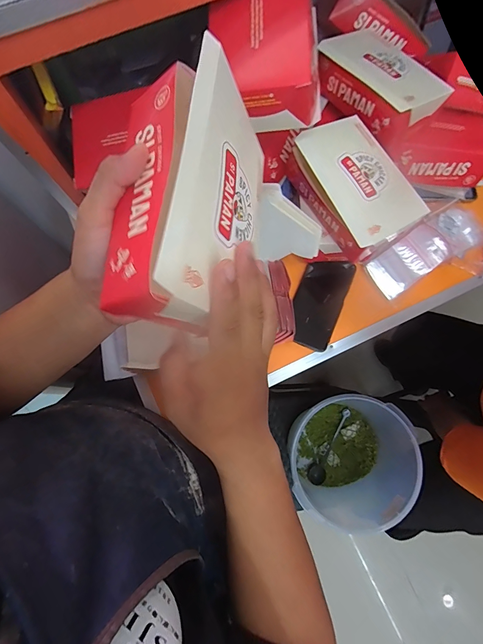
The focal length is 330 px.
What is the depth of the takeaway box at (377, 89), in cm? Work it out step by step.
Endpoints: (321, 41), (420, 124)
Actual span ≈ 19.1 cm
Span in pixels = sqrt((420 - 321)^2 + (124 - 41)^2) = 129 px
Distance = focal length * actual span / span in pixels = 330 * 19.1 / 129 = 48.9 cm
